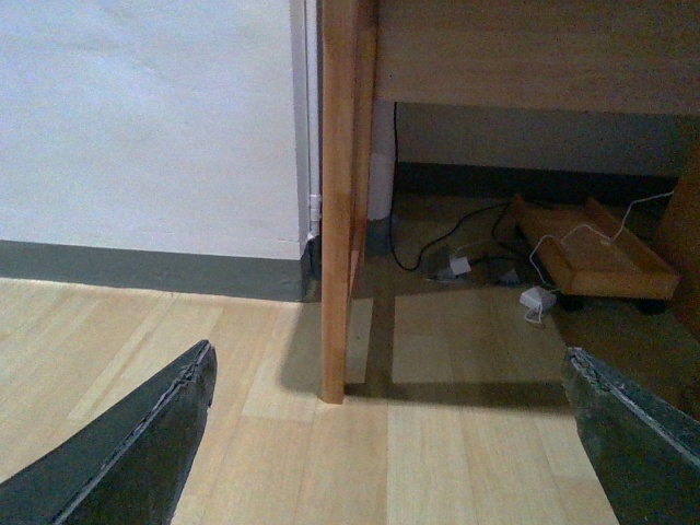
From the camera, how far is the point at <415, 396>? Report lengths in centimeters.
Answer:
75.1
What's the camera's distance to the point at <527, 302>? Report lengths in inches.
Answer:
39.2
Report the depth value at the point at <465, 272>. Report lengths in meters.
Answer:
1.113
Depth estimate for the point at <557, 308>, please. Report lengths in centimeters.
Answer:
99.6
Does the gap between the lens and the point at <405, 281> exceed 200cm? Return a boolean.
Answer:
False
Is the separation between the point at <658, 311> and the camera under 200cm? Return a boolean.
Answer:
True
